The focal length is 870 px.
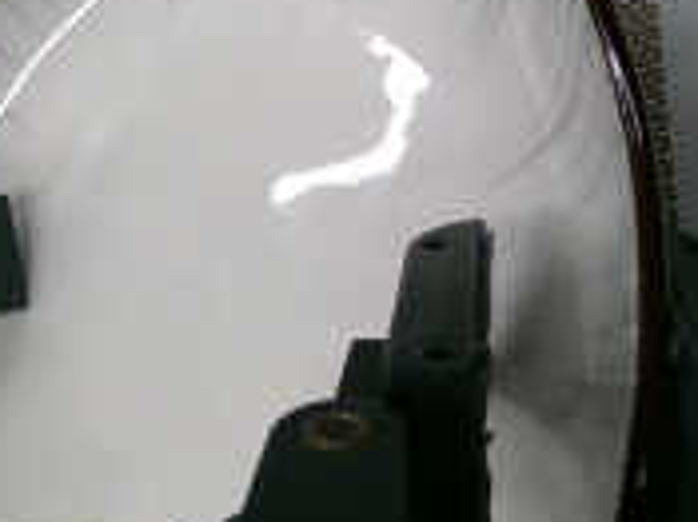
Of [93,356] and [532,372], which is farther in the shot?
[93,356]

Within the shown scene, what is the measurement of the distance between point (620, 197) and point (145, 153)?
0.114m

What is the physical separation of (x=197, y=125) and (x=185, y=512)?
0.070m

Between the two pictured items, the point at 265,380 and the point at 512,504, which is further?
the point at 265,380

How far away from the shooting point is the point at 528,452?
0.093m

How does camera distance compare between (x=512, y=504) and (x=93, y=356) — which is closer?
(x=512, y=504)

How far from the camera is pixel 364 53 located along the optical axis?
134mm

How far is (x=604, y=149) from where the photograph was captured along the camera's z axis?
0.087 m

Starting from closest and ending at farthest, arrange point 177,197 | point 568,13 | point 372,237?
point 568,13, point 372,237, point 177,197

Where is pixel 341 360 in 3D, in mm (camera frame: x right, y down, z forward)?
(-1, 14, 125)

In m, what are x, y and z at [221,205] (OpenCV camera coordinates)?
(-0.022, -0.010, 0.160)

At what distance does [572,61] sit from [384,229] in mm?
42

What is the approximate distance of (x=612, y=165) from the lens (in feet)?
0.280

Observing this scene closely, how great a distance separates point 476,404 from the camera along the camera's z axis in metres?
0.071

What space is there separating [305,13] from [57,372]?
0.282 feet

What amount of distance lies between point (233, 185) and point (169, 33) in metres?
0.037

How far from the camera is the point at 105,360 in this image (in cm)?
17.3

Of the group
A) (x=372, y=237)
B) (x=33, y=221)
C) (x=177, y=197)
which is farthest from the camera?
(x=33, y=221)

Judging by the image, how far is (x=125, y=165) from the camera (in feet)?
0.587

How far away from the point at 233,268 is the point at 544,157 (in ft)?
0.233

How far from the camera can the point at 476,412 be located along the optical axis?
2.82 inches

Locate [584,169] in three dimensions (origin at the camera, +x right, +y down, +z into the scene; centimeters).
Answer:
(2.5, -1.0, 9.1)

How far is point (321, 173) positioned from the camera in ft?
0.459
